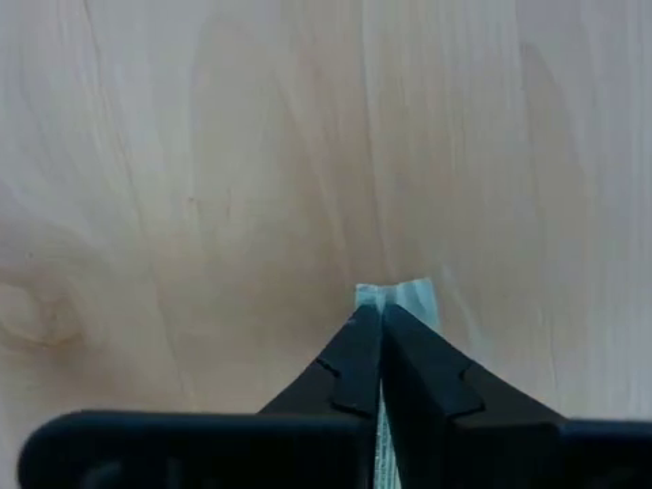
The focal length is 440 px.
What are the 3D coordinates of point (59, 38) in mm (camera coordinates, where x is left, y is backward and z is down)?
(54, -88, -41)

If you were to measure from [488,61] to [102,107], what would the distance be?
0.079 metres

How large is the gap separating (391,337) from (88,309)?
0.067m

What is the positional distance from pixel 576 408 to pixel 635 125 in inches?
2.51

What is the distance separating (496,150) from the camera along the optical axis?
9.0cm

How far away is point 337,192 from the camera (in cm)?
9.1

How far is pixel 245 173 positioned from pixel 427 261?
43mm

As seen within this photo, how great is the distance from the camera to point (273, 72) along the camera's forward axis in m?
0.089

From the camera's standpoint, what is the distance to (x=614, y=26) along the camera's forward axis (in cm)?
8.9

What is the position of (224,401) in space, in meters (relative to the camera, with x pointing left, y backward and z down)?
(0.024, -0.102, 0.037)

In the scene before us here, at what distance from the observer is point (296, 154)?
0.090 metres

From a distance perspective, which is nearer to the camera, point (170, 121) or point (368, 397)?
point (368, 397)

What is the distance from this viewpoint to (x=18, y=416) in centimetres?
10.3

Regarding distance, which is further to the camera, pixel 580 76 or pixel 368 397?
pixel 580 76

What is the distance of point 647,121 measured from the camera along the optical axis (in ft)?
0.293

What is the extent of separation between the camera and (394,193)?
91 millimetres

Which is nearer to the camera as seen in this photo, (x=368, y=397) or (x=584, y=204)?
(x=368, y=397)

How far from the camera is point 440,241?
0.095 meters

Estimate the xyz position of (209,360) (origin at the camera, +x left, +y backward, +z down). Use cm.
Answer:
(2.7, -10.1, 2.7)

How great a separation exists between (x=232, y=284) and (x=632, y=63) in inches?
3.76

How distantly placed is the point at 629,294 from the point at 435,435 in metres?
0.064
